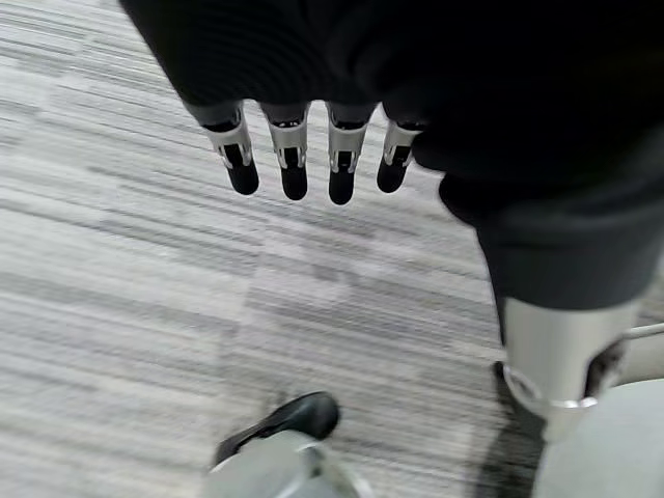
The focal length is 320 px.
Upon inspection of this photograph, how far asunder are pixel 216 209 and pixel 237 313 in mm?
186

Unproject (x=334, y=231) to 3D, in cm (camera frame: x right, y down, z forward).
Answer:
(-0.8, -6.3, 57.0)

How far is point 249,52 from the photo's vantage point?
6.9 centimetres

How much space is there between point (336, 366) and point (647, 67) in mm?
493

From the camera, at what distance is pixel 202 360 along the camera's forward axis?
0.48 m

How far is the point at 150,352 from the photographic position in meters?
0.47

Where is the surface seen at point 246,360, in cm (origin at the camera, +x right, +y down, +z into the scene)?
(-13.8, 13.8, 48.3)

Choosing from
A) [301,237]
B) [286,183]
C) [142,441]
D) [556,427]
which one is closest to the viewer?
[556,427]

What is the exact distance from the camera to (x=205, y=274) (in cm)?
51.6

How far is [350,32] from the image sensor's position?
5.6 centimetres

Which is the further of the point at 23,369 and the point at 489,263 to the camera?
the point at 23,369

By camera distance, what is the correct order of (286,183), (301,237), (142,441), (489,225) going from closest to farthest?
1. (489,225)
2. (286,183)
3. (142,441)
4. (301,237)

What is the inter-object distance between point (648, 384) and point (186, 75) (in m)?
0.44

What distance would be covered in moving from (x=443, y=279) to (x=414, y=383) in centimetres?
18.2

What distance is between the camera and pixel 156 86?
62.4 centimetres

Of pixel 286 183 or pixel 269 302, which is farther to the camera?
pixel 269 302

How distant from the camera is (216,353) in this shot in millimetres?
481

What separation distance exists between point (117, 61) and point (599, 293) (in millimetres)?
852

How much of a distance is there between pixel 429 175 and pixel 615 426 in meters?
0.47

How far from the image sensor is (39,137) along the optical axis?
1.835 ft

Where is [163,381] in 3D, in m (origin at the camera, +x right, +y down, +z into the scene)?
(-0.248, 0.161, 0.460)

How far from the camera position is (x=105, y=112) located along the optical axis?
23.25 inches

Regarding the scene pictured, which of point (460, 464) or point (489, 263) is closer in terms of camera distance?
point (489, 263)
